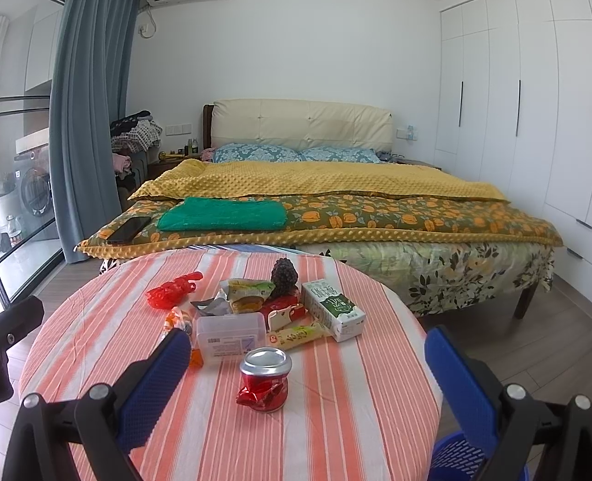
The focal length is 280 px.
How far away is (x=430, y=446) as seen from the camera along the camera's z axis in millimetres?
224

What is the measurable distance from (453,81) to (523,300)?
91.73 inches

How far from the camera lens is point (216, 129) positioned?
2283mm

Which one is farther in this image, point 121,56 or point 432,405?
point 121,56

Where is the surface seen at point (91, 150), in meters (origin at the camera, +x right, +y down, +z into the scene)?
(-1.314, -0.592, 1.395)

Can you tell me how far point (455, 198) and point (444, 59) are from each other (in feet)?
7.35

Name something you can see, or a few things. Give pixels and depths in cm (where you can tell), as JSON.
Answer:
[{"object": "yellow snack stick", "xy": [294, 336], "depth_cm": 37.3}, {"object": "crushed red can", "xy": [264, 381], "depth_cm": 27.3}, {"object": "green-and-white carton", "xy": [334, 310], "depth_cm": 40.5}, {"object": "clear plastic box", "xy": [228, 336]}, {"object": "round desk", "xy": [223, 456], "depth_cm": 22.0}]

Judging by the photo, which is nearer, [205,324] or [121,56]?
[205,324]

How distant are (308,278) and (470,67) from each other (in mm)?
2768

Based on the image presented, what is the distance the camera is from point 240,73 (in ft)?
7.39

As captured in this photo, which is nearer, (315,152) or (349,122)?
(315,152)

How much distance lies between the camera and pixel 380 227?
2.526 ft

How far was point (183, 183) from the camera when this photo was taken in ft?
3.33

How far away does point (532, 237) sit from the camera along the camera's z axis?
0.84m

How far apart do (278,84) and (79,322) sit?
253.1cm

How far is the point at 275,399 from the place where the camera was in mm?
276

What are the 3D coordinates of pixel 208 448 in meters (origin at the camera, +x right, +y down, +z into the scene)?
(-0.094, 0.216, 0.226)

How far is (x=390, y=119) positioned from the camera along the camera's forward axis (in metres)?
2.44
